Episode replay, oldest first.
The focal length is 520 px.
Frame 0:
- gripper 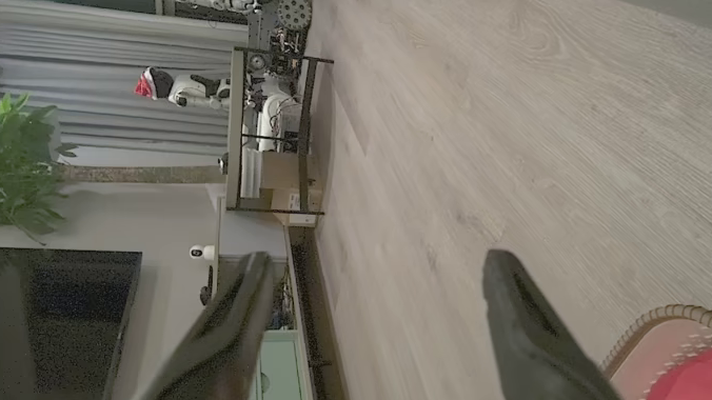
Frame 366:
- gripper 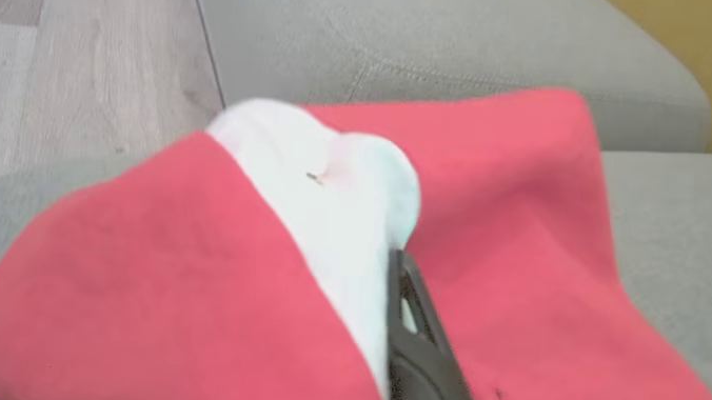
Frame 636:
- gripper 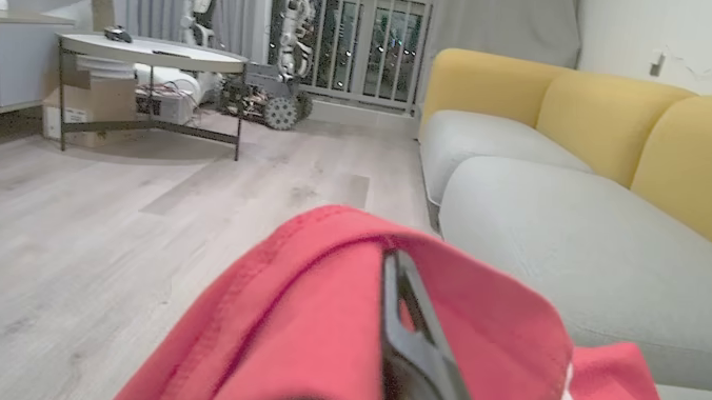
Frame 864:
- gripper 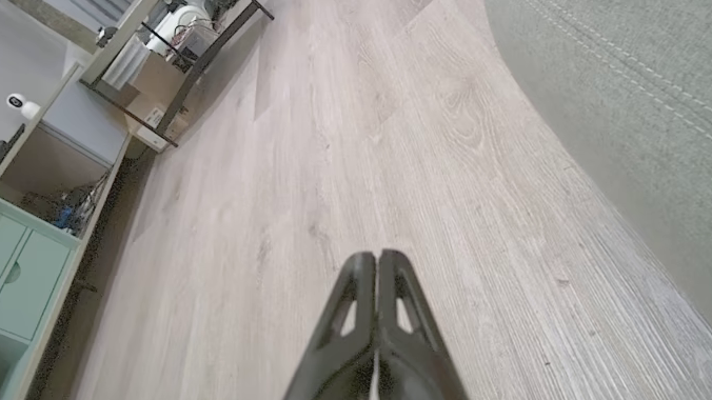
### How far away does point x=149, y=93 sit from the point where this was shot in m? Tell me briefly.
The depth of point x=149, y=93 is 2.32 metres.

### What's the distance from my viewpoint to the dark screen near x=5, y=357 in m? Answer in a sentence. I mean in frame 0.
From where the picture was taken, the dark screen near x=5, y=357 is about 2.30 metres away.

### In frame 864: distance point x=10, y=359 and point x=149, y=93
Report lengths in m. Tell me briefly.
As the crow flies, point x=10, y=359 to point x=149, y=93 is 1.21 metres.

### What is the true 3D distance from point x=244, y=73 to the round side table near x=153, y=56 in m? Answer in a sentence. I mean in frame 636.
Taking depth into account, point x=244, y=73 and the round side table near x=153, y=56 are 0.40 metres apart.

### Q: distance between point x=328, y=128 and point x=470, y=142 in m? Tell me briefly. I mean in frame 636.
From point x=328, y=128 to point x=470, y=142 it is 1.82 metres.

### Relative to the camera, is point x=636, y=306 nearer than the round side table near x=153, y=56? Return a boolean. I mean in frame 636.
True

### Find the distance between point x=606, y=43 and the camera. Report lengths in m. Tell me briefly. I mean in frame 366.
The depth of point x=606, y=43 is 0.62 metres.

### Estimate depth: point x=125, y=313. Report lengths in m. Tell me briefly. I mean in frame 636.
Point x=125, y=313 lies at roughly 1.20 metres from the camera.

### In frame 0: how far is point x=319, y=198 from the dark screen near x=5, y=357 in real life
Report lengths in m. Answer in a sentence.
Going straight from the dark screen near x=5, y=357 to point x=319, y=198 covers 1.52 metres.

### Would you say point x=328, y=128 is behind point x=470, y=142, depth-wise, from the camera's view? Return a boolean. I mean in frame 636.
True

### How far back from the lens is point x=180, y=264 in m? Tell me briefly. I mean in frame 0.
The scene depth at point x=180, y=264 is 2.96 metres.

